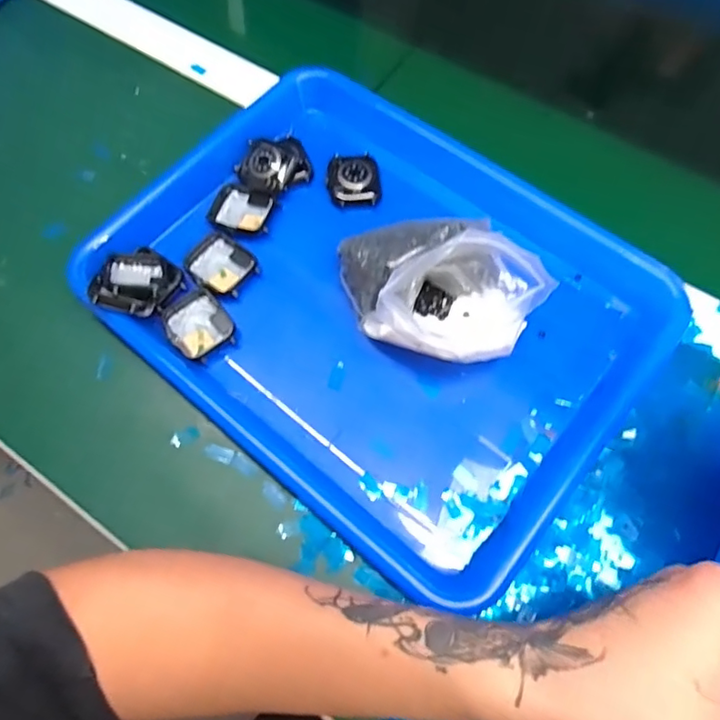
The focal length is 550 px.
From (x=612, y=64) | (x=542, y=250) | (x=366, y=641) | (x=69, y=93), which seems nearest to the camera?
(x=366, y=641)

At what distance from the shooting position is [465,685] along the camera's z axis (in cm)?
20.7

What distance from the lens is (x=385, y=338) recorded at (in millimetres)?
332

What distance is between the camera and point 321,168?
0.41 meters

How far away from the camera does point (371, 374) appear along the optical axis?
1.150 feet

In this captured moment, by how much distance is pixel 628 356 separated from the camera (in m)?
0.35

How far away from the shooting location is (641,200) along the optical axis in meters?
0.49

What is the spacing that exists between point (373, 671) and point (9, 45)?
558mm

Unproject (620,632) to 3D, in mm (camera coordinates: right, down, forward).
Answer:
(95, 99, 201)

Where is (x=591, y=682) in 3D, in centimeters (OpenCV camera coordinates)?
(8.2, 11.4, 19.5)

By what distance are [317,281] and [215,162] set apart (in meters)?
0.12

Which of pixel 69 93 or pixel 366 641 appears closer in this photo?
pixel 366 641

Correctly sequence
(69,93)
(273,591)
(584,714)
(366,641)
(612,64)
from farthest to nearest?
1. (612,64)
2. (69,93)
3. (273,591)
4. (366,641)
5. (584,714)

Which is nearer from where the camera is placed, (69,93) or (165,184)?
(165,184)

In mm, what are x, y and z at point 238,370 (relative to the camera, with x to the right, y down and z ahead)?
(-77, 7, 353)

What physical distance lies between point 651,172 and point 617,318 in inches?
8.05

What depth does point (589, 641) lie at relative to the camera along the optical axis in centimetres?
20.3

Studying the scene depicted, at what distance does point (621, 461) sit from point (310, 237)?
245 mm

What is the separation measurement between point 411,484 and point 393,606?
0.10m

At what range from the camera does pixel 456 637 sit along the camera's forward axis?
0.22 meters

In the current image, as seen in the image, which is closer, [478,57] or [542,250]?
[542,250]

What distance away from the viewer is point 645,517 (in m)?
0.31

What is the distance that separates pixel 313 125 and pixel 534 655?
0.38 metres
